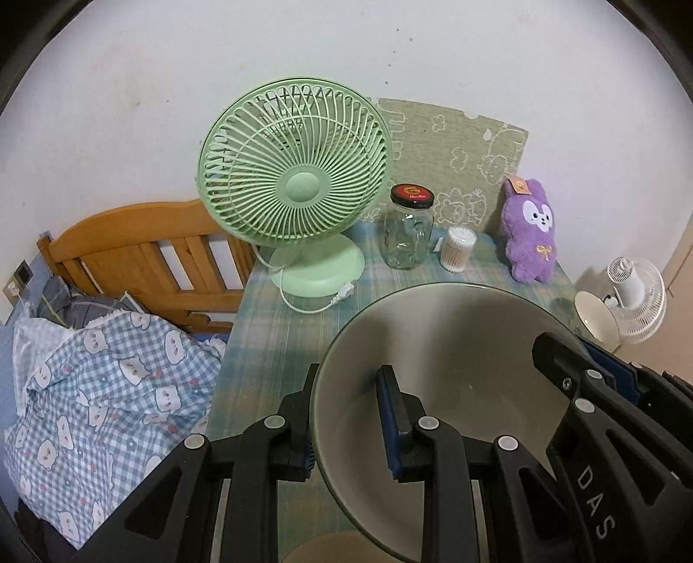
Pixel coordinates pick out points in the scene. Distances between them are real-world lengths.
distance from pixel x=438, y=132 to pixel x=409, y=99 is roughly 8.2cm
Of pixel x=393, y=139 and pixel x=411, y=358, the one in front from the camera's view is pixel x=411, y=358.
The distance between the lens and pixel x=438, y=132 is 39.6cm.
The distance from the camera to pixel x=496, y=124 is 36.5cm.
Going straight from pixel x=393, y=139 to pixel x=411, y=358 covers 43.3cm.
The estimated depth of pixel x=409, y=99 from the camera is 35.4cm.
